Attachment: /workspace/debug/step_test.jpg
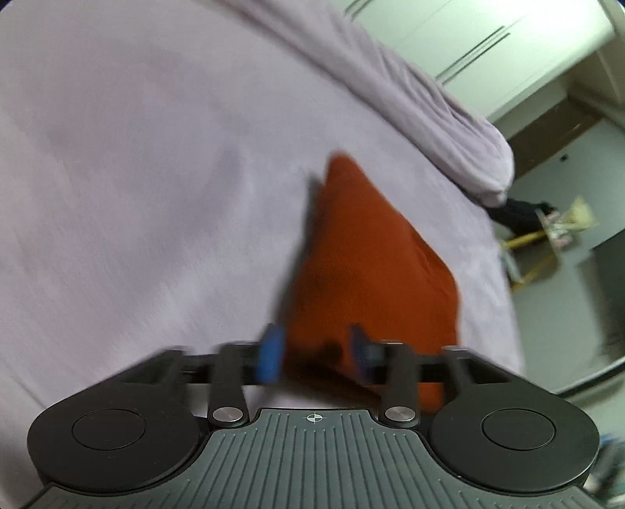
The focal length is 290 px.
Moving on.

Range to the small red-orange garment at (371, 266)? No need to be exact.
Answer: 233mm
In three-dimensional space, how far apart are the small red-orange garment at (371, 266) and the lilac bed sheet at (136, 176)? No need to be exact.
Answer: 201mm
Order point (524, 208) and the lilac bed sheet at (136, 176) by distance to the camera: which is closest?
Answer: the lilac bed sheet at (136, 176)
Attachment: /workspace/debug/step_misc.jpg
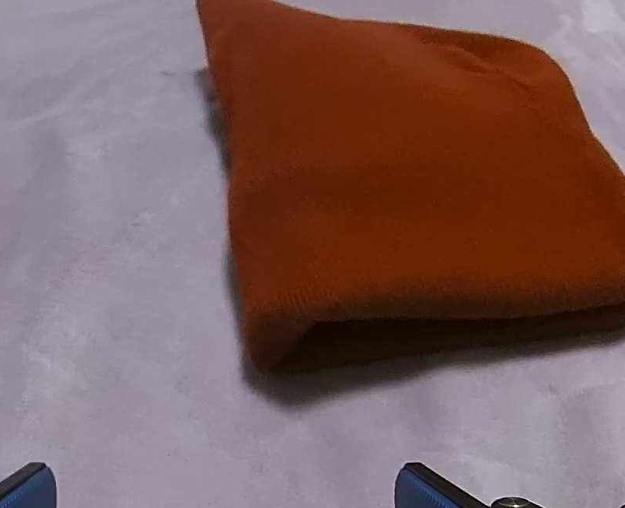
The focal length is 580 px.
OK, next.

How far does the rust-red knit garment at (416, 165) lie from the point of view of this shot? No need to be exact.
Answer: 256mm
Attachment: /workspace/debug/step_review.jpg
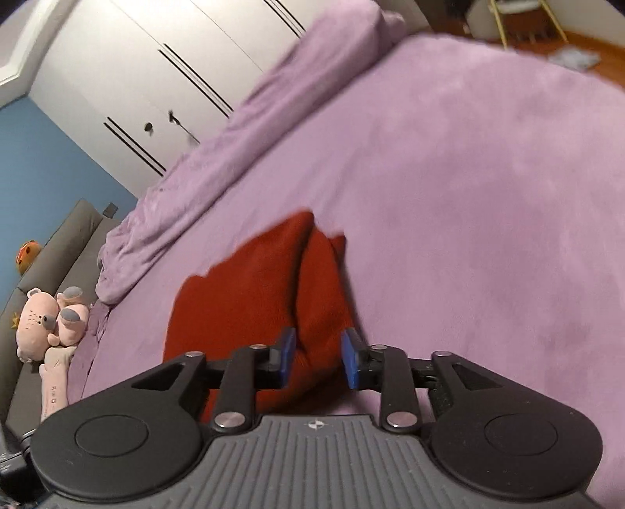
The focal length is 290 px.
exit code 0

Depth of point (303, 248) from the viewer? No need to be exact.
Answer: 266mm
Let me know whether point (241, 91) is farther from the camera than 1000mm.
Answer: yes
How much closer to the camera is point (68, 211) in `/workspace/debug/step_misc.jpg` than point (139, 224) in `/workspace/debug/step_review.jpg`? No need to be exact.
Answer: 708mm
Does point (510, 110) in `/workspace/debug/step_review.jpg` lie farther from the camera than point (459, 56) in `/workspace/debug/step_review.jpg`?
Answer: no
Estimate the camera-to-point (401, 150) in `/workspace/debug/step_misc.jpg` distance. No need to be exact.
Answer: 259mm
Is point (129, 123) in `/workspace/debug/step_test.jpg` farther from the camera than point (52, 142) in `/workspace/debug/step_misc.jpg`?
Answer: no
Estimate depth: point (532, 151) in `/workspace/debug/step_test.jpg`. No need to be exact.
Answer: 2624mm
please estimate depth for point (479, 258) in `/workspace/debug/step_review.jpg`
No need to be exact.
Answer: 177mm
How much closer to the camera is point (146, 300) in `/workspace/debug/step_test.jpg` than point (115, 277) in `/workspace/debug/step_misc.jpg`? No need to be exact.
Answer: 107mm
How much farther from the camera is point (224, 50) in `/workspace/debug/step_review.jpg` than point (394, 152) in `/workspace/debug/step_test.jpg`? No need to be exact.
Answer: 995mm
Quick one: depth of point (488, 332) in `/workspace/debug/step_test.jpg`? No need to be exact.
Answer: 473mm
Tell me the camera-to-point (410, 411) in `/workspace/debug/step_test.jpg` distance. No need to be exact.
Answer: 62mm
